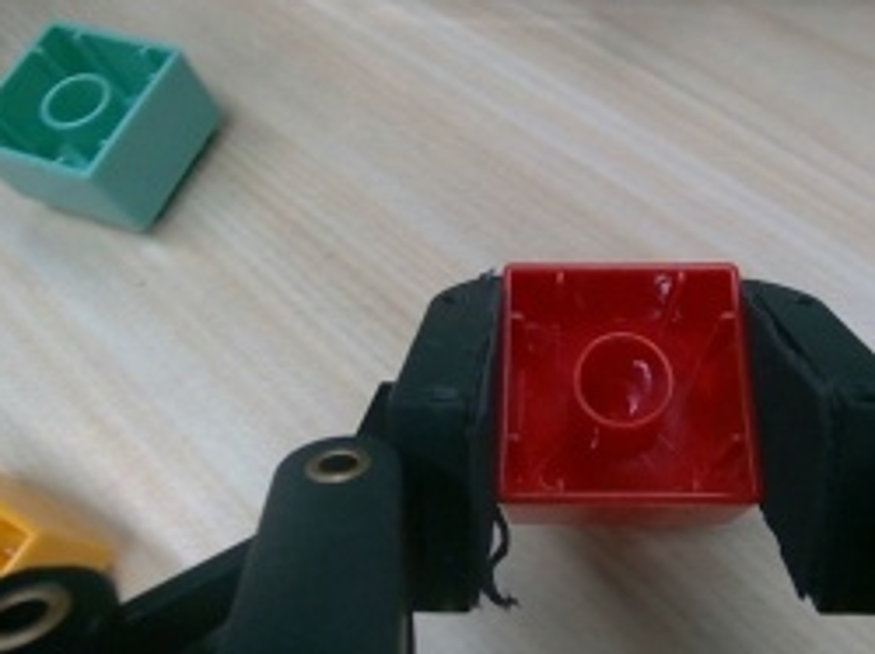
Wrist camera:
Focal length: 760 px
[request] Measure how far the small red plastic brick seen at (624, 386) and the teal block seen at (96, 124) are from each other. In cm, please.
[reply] 11.5 cm
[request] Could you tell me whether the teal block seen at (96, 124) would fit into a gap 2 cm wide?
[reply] no
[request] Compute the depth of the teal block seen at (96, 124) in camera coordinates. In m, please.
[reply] 0.143 m
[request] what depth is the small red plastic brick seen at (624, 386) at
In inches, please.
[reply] 3.9 in
